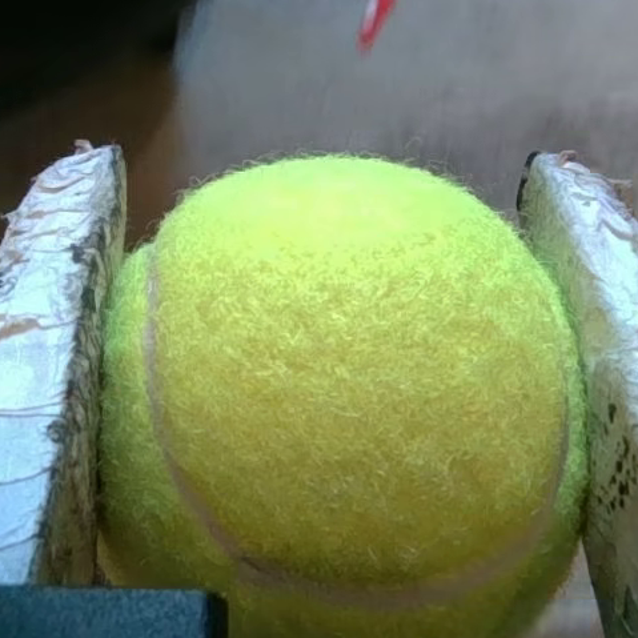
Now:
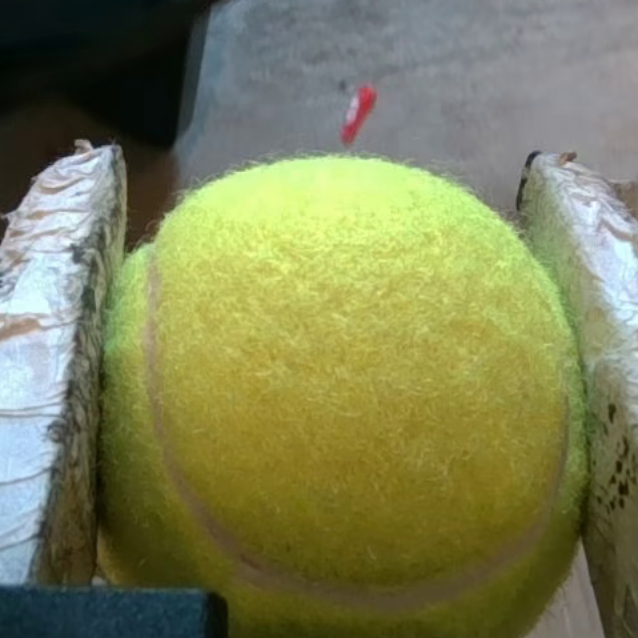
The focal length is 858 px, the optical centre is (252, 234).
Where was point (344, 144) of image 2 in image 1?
[361, 51]
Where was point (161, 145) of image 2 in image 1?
[161, 54]
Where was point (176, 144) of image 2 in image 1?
[177, 54]
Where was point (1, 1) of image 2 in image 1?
out of view
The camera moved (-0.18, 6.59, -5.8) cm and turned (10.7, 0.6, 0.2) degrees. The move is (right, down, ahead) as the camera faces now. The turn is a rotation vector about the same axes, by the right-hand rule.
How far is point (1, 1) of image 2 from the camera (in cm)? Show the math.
Same point in image 1: out of view, so can't triangulate
Estimated depth ≈ 35.0 cm
